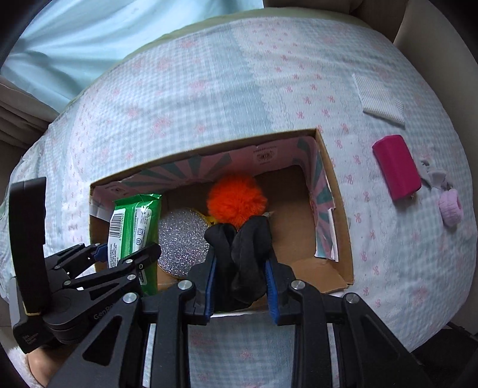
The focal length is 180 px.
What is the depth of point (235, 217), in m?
0.213
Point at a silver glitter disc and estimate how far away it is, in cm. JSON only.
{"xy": [182, 239], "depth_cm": 25.8}
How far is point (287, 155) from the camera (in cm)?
22.0
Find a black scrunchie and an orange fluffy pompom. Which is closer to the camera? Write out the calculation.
Black scrunchie: pixel (242, 257), depth ≈ 9.7 cm
Orange fluffy pompom: pixel (236, 200), depth ≈ 21.2 cm
Comparison: 9.7 < 21.2
Closer: black scrunchie
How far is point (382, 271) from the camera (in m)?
0.215
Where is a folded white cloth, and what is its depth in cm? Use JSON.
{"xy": [379, 100], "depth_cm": 23.7}
